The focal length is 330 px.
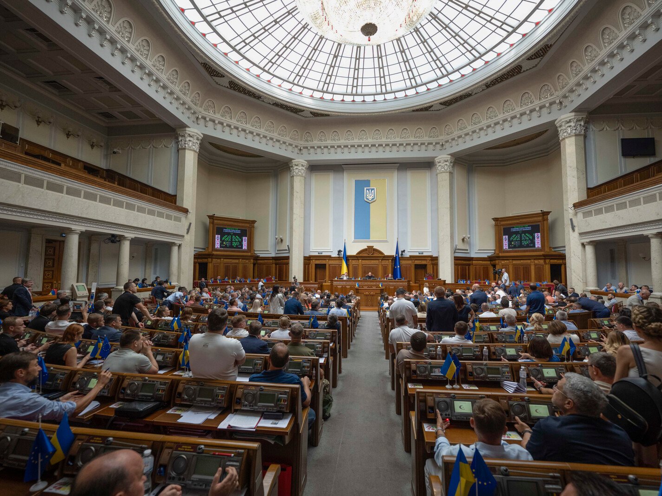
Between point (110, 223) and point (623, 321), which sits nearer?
point (623, 321)

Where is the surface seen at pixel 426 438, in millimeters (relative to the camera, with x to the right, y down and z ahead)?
(699, 1386, 2393)

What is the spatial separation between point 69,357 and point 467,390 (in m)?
3.98

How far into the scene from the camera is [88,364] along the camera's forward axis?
4.08m

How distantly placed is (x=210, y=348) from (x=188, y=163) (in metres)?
14.1

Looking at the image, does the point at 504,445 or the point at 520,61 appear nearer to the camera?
the point at 504,445

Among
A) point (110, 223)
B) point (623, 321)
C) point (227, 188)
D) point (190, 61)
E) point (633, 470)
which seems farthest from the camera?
point (227, 188)

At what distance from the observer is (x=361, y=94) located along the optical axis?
18.0 m

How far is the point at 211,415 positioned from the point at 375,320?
10.1 meters

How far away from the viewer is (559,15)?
10.9 metres

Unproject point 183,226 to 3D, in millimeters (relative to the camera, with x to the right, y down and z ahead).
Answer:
(-6503, -963, 14912)

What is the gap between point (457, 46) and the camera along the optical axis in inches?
593

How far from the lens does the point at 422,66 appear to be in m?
16.5

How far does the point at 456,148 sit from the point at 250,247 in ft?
42.7

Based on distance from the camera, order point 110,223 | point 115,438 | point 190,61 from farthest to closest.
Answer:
1. point 190,61
2. point 110,223
3. point 115,438

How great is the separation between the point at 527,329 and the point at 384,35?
11556 millimetres

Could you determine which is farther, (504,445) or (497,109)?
(497,109)

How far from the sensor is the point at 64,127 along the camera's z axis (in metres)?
13.8

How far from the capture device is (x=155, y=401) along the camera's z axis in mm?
2925

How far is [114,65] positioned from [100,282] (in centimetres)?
843

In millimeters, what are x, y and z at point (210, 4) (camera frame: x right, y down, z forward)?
(-4581, -9274, 12822)

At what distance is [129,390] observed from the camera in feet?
9.84

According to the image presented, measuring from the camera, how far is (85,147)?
49.0 ft
